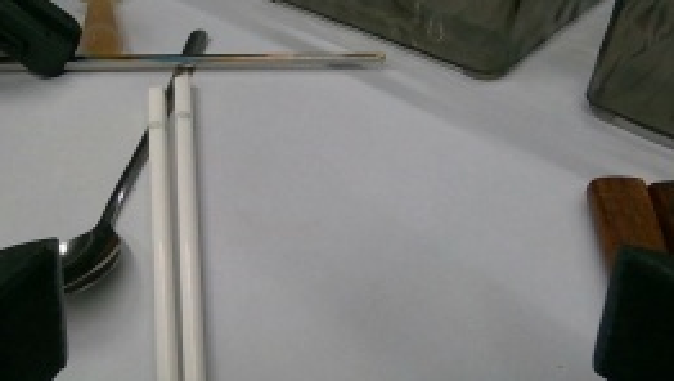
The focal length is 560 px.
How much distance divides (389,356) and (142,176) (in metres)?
0.120

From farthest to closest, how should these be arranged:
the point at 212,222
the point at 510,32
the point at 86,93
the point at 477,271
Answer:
the point at 86,93
the point at 510,32
the point at 212,222
the point at 477,271

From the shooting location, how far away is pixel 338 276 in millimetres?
171

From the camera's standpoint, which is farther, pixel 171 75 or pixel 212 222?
pixel 171 75

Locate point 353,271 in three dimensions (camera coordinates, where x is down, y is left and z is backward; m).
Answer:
(0.025, -0.005, -0.172)

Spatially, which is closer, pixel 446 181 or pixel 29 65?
pixel 446 181

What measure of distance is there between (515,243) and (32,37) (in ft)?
0.758

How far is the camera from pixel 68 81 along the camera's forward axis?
0.882 ft

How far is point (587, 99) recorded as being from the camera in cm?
21.8

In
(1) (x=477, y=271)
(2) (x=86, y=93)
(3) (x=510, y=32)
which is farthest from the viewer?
(2) (x=86, y=93)

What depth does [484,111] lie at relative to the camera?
8.82 inches

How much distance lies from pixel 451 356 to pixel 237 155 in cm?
11.1

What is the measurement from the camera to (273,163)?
0.211 m

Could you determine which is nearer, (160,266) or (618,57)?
(160,266)

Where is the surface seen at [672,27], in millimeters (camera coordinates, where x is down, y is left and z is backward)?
(-49, -101, -184)

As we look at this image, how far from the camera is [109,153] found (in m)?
0.224

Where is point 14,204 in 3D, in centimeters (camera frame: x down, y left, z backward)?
(0.5, 12.6, -20.5)

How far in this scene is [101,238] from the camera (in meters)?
0.176

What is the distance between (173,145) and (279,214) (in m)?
0.064

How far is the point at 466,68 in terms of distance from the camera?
0.243 m

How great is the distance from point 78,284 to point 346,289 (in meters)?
0.080

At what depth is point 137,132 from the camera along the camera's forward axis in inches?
9.16

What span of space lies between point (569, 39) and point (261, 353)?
19.2 cm
